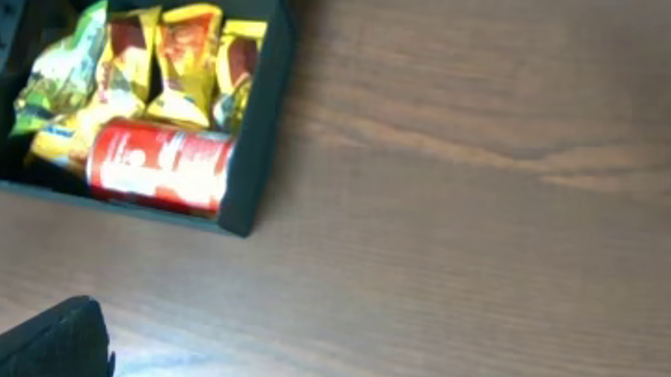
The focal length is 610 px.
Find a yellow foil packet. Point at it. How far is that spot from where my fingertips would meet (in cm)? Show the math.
Where the fingertips would meet: at (387, 342), depth ≈ 9.5 cm
Yellow foil packet: at (190, 28), depth ≈ 48.9 cm
Ahead = object depth - fingertip depth = 48.9 - 9.5 = 39.4 cm
Right of the fingertips ≈ -16.0 cm
Down from the fingertips ≈ -11.0 cm
Total distance = √(ahead² + right² + down²) = √(39.4² + (-16.0)² + (-11.0)²) = 43.9 cm
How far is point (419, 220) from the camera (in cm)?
48.0
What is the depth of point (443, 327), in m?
0.456
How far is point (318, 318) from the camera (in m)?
0.458
